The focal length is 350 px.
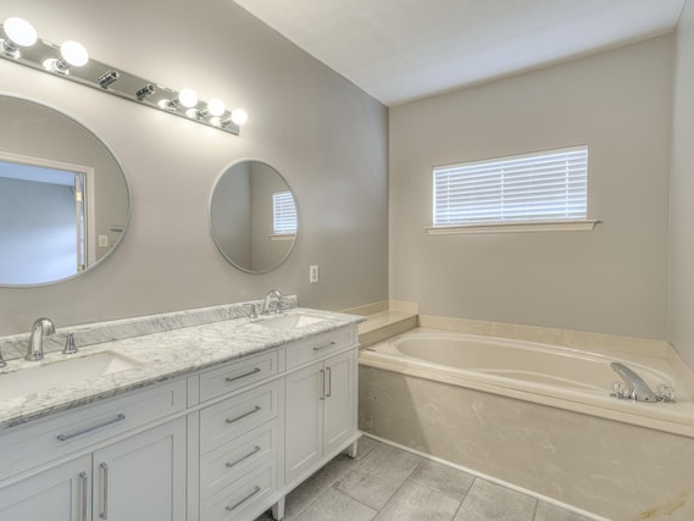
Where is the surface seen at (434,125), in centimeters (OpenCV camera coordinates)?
(79, -122, 316)

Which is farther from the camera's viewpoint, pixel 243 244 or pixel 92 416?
pixel 243 244

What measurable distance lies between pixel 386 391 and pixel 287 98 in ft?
6.68

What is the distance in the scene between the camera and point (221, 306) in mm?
1875

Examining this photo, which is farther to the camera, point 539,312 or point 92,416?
point 539,312

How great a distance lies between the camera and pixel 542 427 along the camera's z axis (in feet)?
5.88

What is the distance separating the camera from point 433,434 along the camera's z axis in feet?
6.89

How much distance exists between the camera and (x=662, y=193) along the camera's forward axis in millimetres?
2315

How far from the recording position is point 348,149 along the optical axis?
2.89 m

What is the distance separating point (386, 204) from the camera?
3422 millimetres

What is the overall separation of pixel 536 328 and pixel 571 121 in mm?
1558

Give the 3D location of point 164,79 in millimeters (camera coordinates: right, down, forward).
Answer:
(-880, -867, 1653)

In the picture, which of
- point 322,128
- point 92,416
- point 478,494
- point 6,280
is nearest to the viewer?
point 92,416

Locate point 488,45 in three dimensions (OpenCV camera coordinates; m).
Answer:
(0.95, -1.45, 2.38)

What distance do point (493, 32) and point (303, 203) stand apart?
163 cm

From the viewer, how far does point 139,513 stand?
1.05 meters

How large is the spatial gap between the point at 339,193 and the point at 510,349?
5.86 feet

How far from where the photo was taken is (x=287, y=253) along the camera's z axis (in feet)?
7.51

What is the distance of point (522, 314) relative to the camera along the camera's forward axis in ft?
9.17

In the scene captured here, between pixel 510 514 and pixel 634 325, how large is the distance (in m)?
1.59

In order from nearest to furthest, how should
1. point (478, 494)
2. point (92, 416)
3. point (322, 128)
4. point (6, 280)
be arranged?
point (92, 416)
point (6, 280)
point (478, 494)
point (322, 128)

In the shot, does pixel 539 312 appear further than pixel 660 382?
Yes

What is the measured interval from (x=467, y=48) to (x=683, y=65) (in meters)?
1.19
